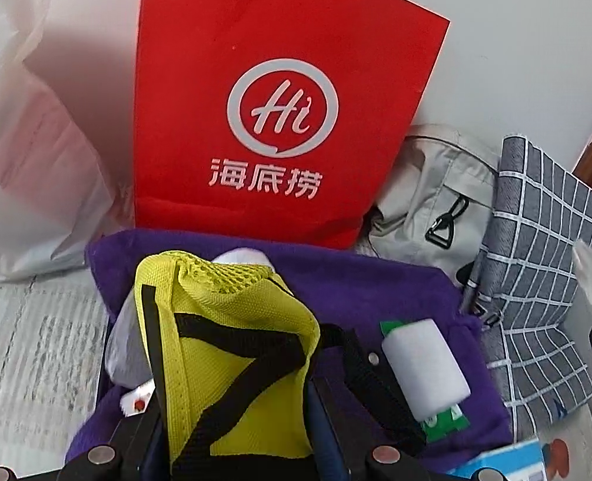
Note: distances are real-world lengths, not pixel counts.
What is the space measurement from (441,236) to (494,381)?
16.4cm

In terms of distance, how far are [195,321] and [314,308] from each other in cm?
22.8

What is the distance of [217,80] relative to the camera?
24.1cm

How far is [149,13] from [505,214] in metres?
0.350

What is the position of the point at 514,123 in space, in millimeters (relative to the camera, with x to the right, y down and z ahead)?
(330, -186, 453)

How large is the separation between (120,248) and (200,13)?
0.189 m

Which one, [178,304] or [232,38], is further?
[232,38]

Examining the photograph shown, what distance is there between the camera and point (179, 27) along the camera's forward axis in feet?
0.683

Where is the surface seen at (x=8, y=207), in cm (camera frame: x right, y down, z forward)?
(-18.8, -3.0, 18.5)

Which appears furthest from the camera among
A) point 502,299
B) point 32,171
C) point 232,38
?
point 502,299

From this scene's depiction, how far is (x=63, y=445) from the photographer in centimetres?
17.4

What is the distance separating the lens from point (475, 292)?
1.186 feet

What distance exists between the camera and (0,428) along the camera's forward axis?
161 millimetres

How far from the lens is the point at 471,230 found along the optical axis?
376 mm

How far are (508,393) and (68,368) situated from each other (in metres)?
0.395

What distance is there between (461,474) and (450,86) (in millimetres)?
422

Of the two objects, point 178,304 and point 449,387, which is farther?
point 449,387

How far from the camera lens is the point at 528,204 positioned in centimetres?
31.6

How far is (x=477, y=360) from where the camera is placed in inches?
12.24

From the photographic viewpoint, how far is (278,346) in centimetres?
11.8

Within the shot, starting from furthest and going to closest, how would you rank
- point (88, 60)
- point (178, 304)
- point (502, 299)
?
point (502, 299), point (88, 60), point (178, 304)

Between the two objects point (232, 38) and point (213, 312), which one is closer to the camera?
point (213, 312)

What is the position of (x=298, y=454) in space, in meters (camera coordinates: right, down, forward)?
(0.002, 0.065, 0.098)
